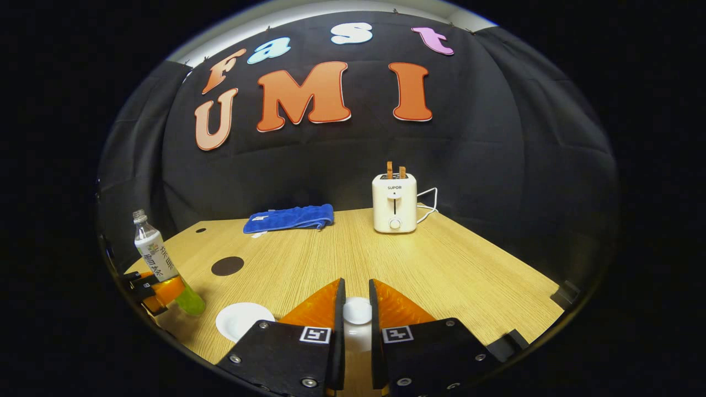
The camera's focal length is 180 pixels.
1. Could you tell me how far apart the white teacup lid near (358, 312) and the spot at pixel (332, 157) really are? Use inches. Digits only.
24.3
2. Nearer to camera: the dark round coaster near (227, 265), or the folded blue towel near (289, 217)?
dark round coaster
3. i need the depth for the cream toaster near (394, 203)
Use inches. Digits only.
18.3
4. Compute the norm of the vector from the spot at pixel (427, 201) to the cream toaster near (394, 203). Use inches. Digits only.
13.8
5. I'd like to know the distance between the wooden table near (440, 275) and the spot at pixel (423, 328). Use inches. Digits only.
9.9
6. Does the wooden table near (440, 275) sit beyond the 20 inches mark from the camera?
no
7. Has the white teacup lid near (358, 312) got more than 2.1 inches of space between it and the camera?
yes
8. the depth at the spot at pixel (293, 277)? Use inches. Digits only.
12.2
